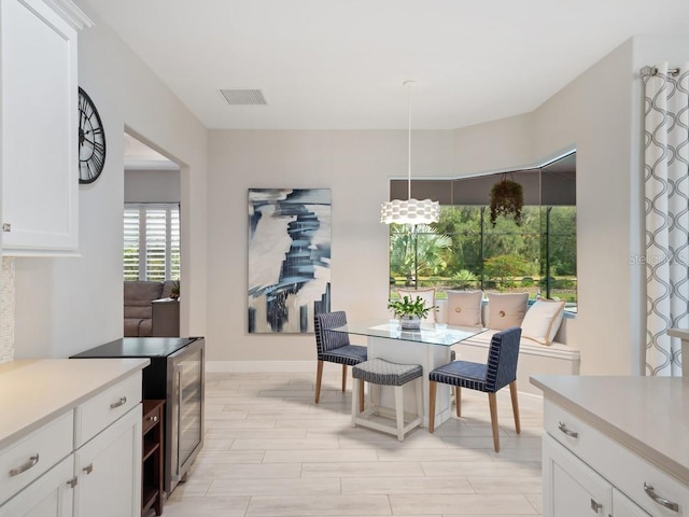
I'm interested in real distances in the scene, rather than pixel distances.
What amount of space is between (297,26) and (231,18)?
16.8 inches

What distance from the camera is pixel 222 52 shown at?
3.19m

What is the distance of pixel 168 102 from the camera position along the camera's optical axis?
3836 millimetres

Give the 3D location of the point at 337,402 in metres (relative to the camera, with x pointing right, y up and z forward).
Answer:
(-0.07, -1.36, 4.00)

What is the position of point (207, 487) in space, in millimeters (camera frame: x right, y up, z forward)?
(-815, -1358, 2510)

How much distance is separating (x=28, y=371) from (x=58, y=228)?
2.05 feet

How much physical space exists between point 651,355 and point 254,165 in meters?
4.23

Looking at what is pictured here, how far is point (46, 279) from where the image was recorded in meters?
2.17

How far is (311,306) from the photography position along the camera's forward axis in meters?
5.03

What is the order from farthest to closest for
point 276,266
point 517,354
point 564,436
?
point 276,266 > point 517,354 > point 564,436

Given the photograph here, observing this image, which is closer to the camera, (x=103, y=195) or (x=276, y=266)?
(x=103, y=195)

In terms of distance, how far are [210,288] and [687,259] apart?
14.6ft

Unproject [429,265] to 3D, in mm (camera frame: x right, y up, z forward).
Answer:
(1036, -86, 5184)

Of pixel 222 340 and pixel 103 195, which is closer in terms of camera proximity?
pixel 103 195

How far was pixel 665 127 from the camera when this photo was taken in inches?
110

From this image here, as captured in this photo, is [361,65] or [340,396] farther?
[340,396]

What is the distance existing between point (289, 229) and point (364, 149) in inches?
52.4

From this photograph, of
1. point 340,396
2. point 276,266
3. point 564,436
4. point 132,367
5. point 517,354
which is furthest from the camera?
point 276,266

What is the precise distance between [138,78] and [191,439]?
2.65 m

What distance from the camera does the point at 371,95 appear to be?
4039 millimetres

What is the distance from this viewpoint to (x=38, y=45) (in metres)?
1.65

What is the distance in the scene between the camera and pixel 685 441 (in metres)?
1.04

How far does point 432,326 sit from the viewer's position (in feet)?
12.6
